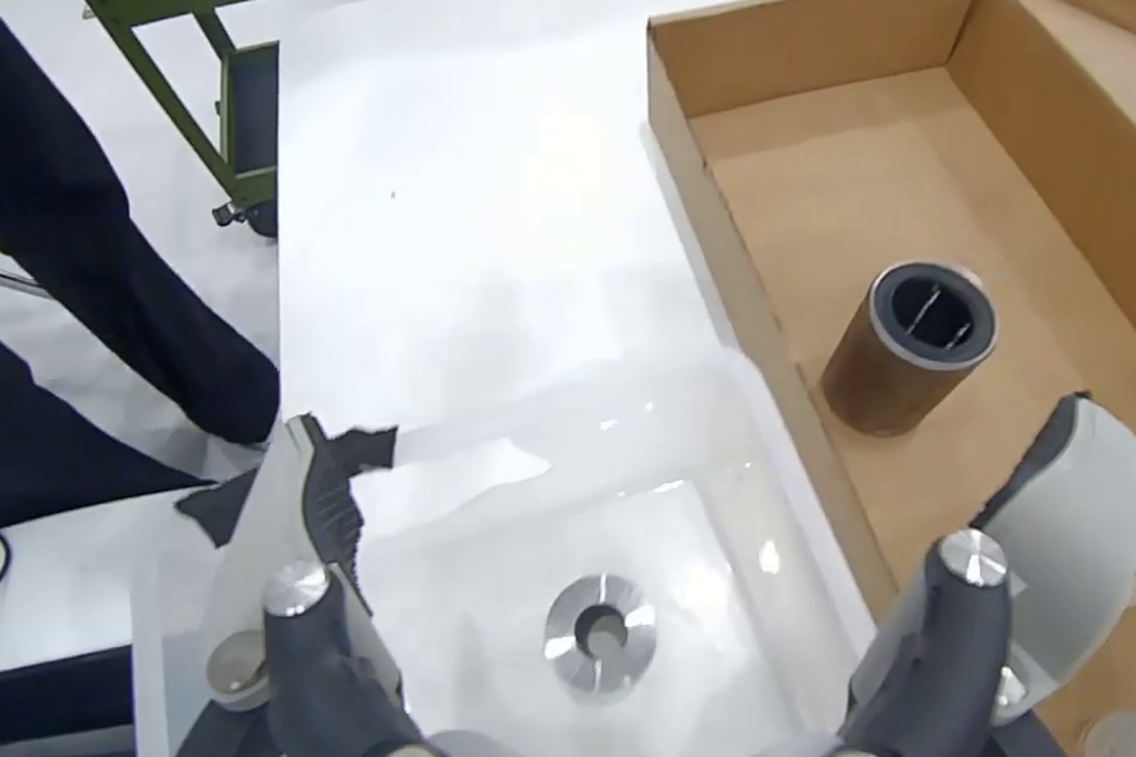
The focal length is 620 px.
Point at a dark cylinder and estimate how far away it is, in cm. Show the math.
Location: (906, 347)
Endpoints: (861, 303), (951, 393)
Size in pixels = sqrt((951 - 861)^2 + (393 - 303)^2) = 127 px
Actual size ≈ 5.0 cm
Distance = focal length * actual size / size in pixels = 620 * 5.0 / 127 = 24.4 cm
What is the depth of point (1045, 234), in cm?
33.1
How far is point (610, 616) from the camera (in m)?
0.215
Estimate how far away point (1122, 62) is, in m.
0.336
